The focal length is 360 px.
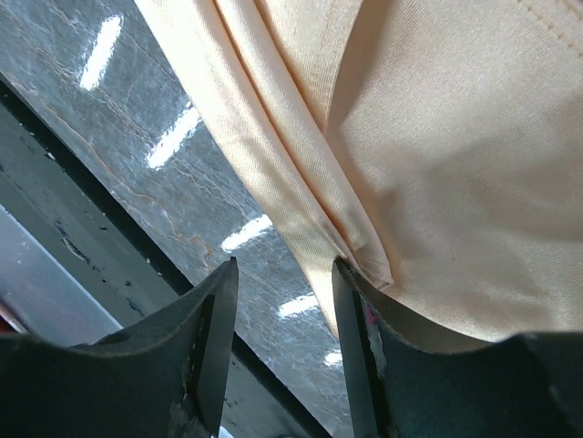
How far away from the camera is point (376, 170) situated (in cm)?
12.6

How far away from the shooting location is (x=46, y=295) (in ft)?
1.23

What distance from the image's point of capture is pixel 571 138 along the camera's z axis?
9.7 centimetres

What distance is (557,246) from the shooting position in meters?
0.11

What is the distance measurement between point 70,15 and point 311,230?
0.462 feet

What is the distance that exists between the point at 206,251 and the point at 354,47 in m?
0.14

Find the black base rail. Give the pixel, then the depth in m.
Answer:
(55, 228), 0.272 m

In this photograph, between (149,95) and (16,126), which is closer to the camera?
(149,95)

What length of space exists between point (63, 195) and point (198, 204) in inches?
4.88

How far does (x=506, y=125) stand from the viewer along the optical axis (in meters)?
0.10

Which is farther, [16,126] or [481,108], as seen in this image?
[16,126]

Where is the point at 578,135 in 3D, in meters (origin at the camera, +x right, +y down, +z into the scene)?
(0.079, -0.023, 0.096)

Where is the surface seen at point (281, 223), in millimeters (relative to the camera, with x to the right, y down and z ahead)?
(-3, 1, 144)

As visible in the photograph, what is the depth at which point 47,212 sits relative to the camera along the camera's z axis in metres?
0.26

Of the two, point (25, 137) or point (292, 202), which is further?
point (25, 137)

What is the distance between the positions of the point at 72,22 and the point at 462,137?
168 mm

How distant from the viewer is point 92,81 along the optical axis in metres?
0.17

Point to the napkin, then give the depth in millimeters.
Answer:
[437, 164], 116 millimeters

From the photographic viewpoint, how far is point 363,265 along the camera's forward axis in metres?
0.14
